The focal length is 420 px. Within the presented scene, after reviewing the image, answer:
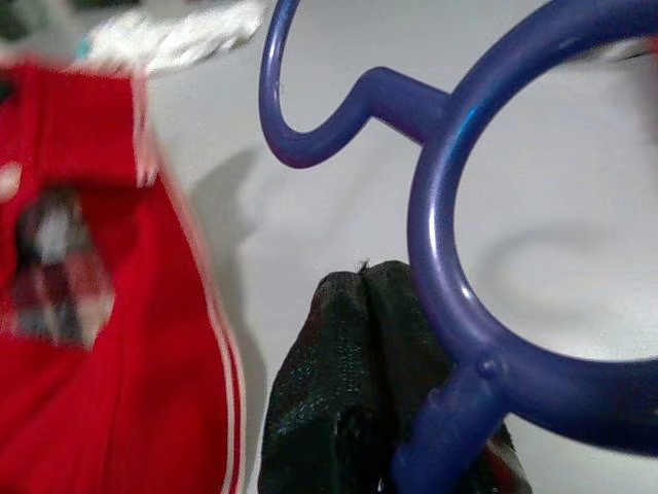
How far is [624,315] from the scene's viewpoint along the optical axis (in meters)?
0.17

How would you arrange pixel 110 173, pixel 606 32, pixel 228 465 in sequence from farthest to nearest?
pixel 110 173
pixel 228 465
pixel 606 32

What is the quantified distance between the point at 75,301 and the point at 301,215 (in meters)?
0.13

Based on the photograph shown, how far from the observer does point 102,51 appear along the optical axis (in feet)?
1.90

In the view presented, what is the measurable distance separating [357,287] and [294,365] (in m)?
0.02

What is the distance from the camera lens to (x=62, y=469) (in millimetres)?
139

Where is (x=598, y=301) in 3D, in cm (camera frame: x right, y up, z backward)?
(11.7, -2.5, -18.0)

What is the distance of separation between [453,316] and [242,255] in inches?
8.34

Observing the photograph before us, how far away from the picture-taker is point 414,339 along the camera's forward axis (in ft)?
0.22

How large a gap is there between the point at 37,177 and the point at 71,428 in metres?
0.12

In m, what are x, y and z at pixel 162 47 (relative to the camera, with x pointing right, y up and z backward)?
(-0.231, 0.270, -0.573)

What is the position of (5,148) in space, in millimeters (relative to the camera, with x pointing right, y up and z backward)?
(-154, 45, -197)

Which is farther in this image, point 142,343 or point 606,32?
point 142,343

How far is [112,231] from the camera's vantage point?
0.21 metres

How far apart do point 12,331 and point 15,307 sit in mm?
11

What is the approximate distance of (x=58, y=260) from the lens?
0.20 m

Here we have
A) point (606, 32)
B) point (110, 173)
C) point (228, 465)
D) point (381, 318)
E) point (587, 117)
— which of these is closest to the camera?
point (606, 32)

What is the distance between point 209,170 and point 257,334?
180 mm

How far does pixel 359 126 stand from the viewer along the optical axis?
2.74 inches

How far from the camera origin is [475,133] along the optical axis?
0.06 meters

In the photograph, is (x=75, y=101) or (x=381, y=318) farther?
(x=75, y=101)

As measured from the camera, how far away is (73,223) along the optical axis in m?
0.21

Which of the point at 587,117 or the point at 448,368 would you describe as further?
the point at 587,117
